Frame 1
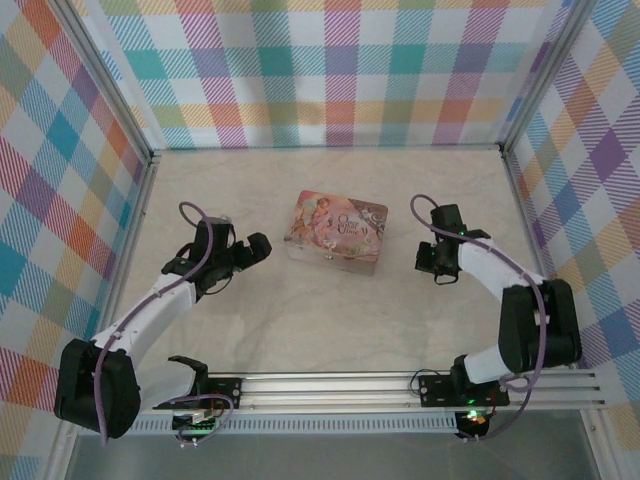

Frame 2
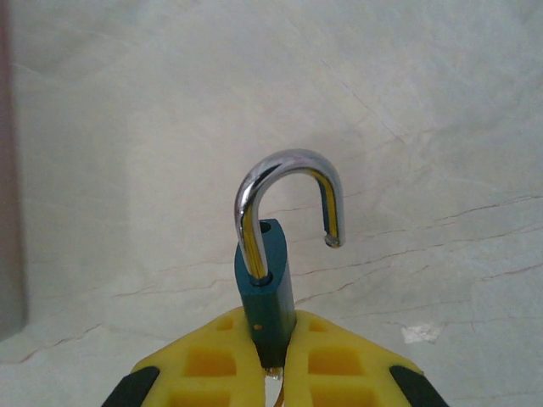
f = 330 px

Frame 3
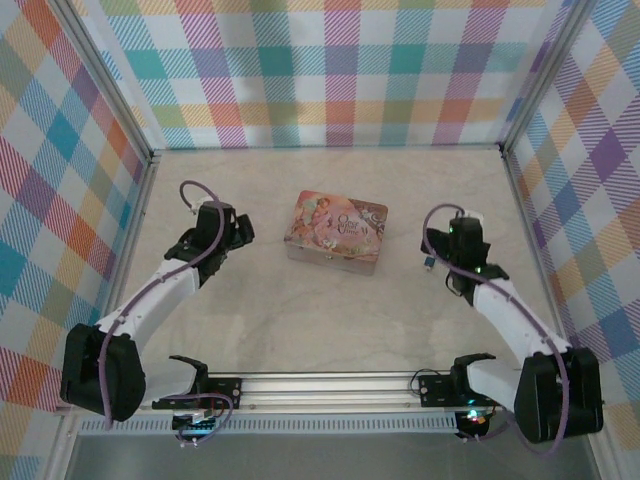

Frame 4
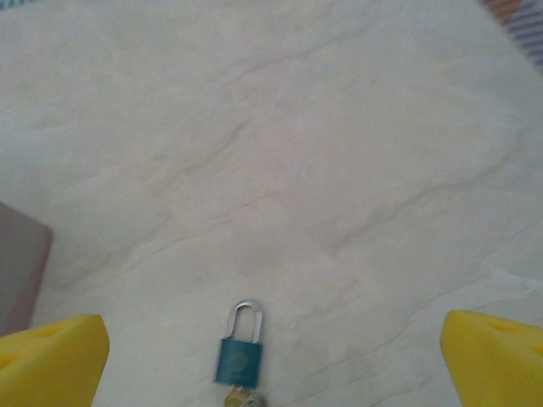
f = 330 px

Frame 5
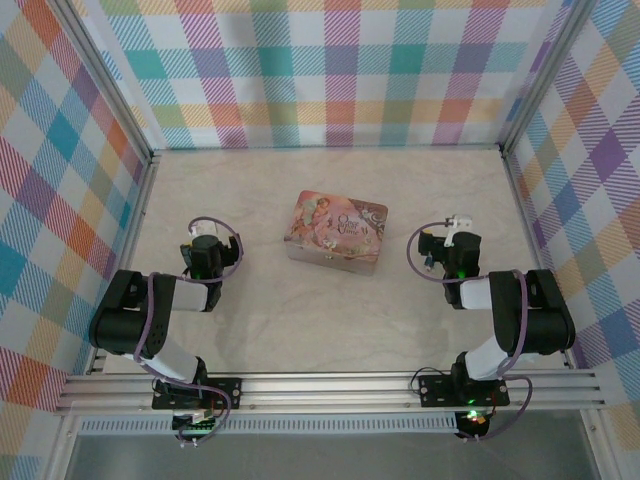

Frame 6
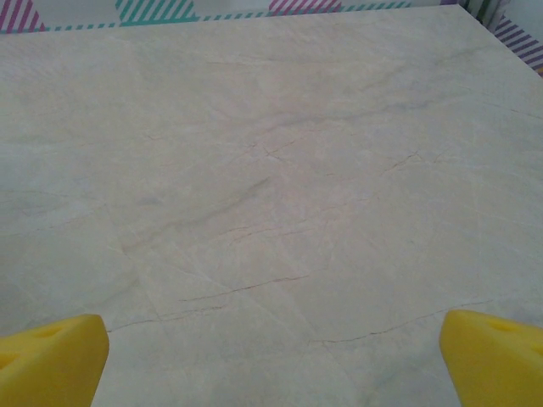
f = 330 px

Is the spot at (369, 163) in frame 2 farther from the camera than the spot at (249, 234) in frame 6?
No.
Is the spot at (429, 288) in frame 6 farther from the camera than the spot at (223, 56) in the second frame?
Yes.
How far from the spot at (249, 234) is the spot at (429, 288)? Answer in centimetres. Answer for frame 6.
Approx. 9.6cm.
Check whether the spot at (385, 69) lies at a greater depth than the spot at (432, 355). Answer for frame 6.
Yes.
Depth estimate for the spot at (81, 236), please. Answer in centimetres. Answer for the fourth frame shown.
Approx. 24.2cm.
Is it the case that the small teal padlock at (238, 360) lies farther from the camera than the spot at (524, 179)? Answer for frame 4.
No.
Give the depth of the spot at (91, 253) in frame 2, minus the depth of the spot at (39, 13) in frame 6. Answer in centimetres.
-22.0cm.
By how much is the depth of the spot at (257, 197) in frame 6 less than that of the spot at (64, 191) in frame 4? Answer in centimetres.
5.7cm.
